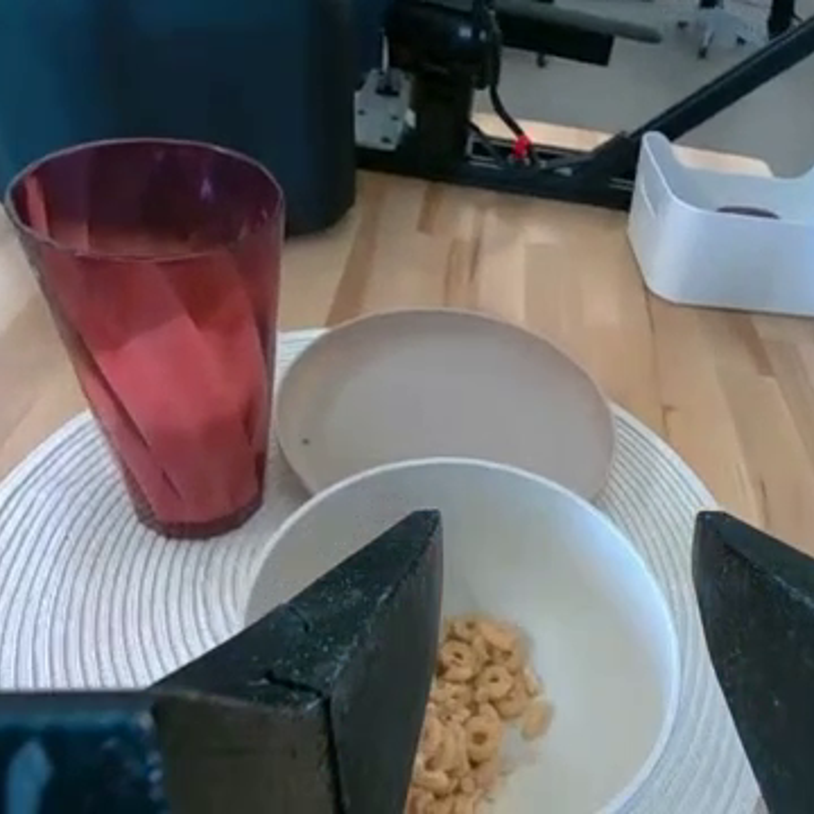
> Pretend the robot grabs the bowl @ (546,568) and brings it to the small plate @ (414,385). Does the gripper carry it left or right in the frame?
Left
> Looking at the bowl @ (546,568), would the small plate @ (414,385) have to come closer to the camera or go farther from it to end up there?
Closer
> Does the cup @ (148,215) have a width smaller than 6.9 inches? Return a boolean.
True
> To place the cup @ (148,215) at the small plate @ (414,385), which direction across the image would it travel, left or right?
Right
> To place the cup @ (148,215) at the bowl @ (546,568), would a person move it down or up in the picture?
Down
